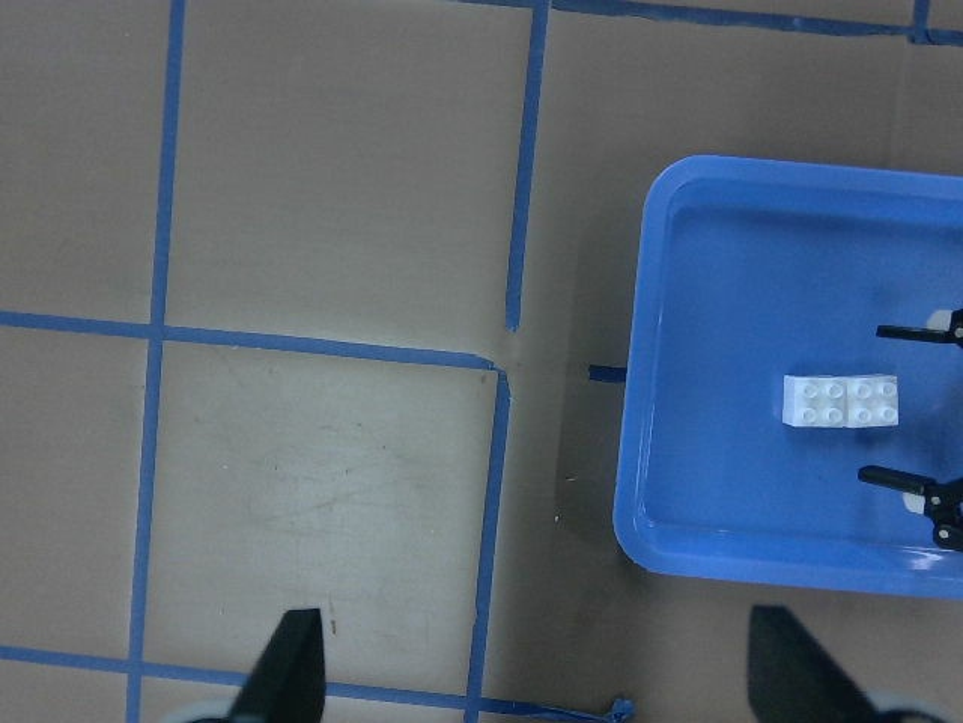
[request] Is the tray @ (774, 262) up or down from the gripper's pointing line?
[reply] up
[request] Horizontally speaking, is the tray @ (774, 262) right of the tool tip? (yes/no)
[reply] yes
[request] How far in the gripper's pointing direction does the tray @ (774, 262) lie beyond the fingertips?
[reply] 0.313 metres
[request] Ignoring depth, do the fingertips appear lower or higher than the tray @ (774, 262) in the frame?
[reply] lower
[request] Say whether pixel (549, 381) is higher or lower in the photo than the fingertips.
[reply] higher
